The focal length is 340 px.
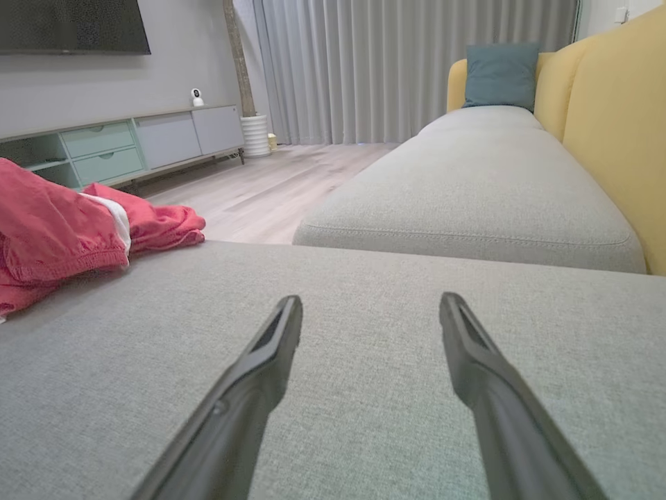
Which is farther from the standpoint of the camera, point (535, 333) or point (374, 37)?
point (374, 37)

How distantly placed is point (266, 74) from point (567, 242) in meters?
4.114

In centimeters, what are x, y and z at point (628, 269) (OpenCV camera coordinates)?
(40.0, 2.4, 41.9)

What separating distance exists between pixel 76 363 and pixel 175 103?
10.409ft

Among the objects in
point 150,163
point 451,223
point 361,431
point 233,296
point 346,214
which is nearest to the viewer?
point 361,431

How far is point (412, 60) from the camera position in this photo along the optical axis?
10.887ft

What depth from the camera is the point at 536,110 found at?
2.011 metres

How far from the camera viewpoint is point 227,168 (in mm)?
3142

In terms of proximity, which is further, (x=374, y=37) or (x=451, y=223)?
(x=374, y=37)

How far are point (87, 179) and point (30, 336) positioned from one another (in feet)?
7.017

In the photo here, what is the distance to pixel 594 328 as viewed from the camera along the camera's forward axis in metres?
0.205

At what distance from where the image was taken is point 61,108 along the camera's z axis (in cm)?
221.4

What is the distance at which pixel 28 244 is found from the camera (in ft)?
1.029

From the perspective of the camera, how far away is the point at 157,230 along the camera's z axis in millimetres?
446

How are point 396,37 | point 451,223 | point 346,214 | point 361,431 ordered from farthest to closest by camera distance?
1. point 396,37
2. point 346,214
3. point 451,223
4. point 361,431

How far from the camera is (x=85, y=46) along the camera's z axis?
7.358 ft

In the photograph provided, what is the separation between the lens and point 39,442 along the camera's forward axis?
0.189 metres

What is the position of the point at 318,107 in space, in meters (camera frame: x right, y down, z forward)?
(-0.152, -1.530, 3.858)

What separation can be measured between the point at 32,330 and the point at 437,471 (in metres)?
0.344

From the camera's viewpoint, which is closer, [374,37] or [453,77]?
[453,77]

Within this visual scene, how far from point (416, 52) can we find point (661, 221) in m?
3.393

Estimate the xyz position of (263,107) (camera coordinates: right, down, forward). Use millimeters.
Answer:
(-744, -1530, 3911)

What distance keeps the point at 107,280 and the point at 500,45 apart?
8.993 feet
